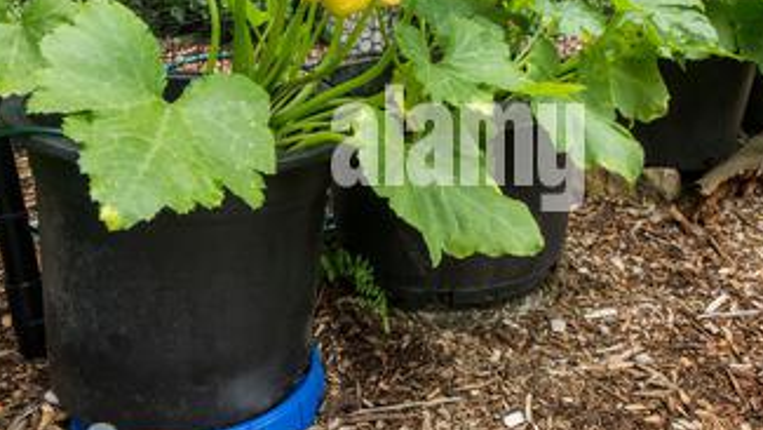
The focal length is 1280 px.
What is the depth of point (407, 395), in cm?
196.1
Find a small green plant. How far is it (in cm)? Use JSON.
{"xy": [358, 280], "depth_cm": 206.9}
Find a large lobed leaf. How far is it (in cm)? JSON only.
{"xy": [149, 125], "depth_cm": 143.4}
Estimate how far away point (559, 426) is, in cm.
191.2
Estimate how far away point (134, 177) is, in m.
1.396
